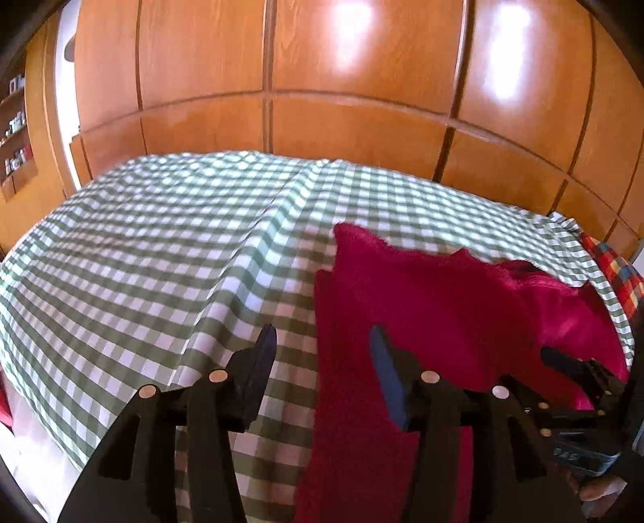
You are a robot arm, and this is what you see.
Which lies at a shorter distance from the camera: the green-and-white checked cover at column 161, row 241 or the dark red fleecy garment at column 443, row 290? the dark red fleecy garment
Which of pixel column 523, row 286 and pixel column 138, row 211 is at the greater distance from the camera? pixel column 138, row 211
Tell me the distance from the viewpoint to pixel column 374, row 230. I need it in cm. about 29.1 centimetres
Calculate the distance from the dark red fleecy garment at column 443, row 290 to the green-and-white checked cover at column 161, row 241. I need it in cm. about 31.6 centimetres
Estimate the camera's range to pixel column 310, row 119. I need it in cm. about 44.1 centimetres
